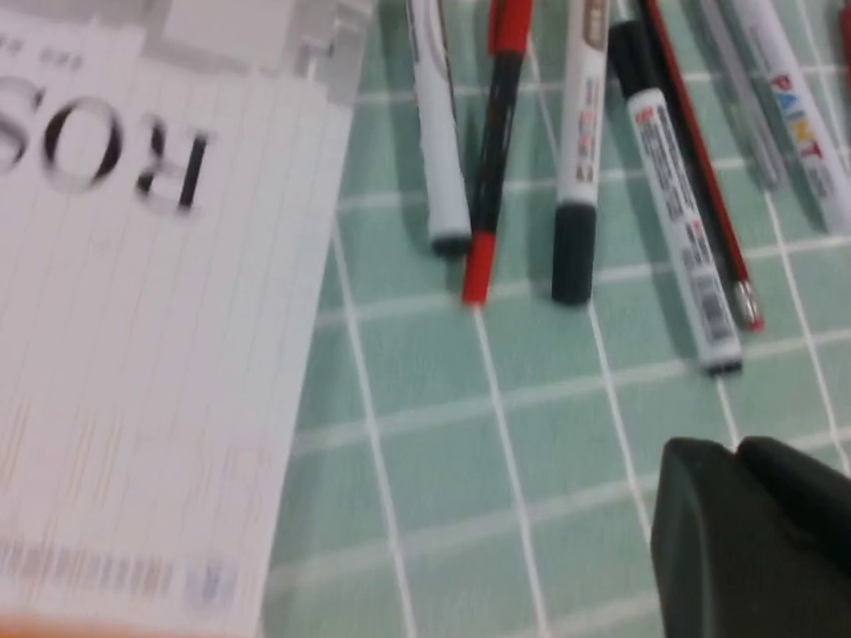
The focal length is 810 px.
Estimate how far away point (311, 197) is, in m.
0.29
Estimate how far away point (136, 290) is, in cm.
26.8
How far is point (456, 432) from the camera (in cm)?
30.1
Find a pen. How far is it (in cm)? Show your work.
Position in the image: (583, 96)
Endpoints: (560, 150), (599, 152)
Size in pixels = √((599 − 560)² + (152 − 150)²) = 39 px
True size ≈ 1.5 cm
Depth = focal length × true size ÷ size in pixels = 810 × 1.5 ÷ 39 = 31.2 cm
